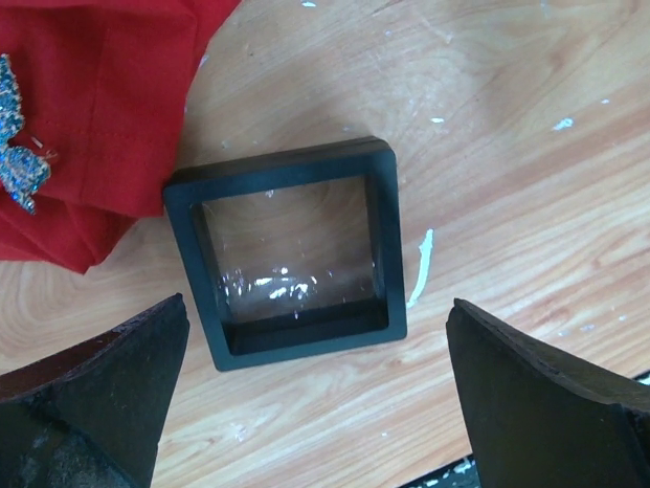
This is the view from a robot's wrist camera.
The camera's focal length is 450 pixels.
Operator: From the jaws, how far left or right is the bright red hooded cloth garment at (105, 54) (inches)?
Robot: 2.1 inches to the left or so.
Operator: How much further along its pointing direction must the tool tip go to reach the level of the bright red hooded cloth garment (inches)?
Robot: Something like 1.2 inches.
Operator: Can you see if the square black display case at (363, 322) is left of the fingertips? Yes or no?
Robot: No.
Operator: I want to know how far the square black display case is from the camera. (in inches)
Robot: About 6.5 inches.
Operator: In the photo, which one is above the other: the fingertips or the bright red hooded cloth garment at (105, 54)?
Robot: In the photo, the bright red hooded cloth garment at (105, 54) is above the fingertips.
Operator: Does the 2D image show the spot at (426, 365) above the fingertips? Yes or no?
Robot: No.
